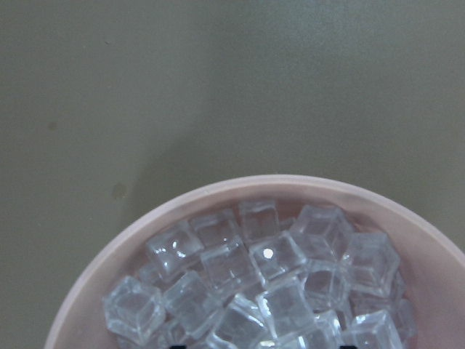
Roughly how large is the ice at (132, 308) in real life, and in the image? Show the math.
Real span ≈ 3.1 cm
Edge pixels: (107, 295), (161, 324)
Apparent span = √((161 - 107)² + (324 - 295)²) = 61 px
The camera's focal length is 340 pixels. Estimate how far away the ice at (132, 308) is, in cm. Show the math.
Distance from the camera = focal length × real span / apparent span = 340 × 3.1 / 61 = 17.3 cm
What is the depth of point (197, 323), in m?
0.172
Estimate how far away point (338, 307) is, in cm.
18.0
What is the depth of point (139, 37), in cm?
23.6
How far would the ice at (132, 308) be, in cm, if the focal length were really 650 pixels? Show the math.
Distance from the camera = focal length × real span / apparent span = 650 × 3.1 / 61 = 33.0 cm
